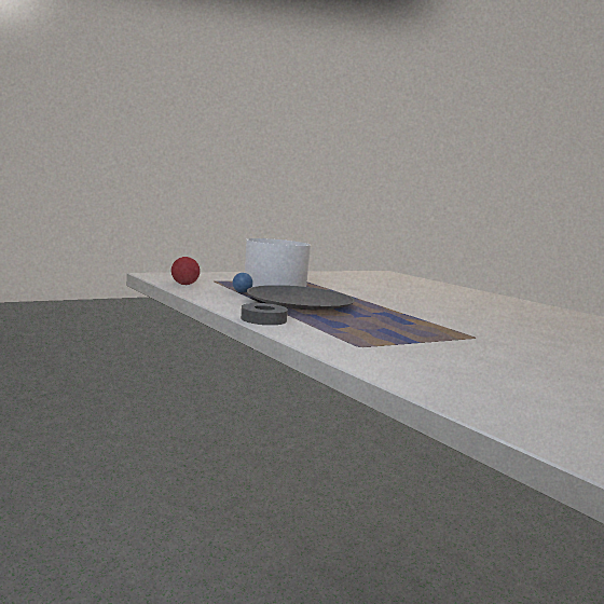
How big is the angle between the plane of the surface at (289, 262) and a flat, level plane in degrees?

89 deg.

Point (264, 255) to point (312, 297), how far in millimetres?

130 millimetres.

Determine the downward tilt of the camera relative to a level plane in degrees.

11 deg.

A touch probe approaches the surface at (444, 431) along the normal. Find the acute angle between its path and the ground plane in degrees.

0 deg.

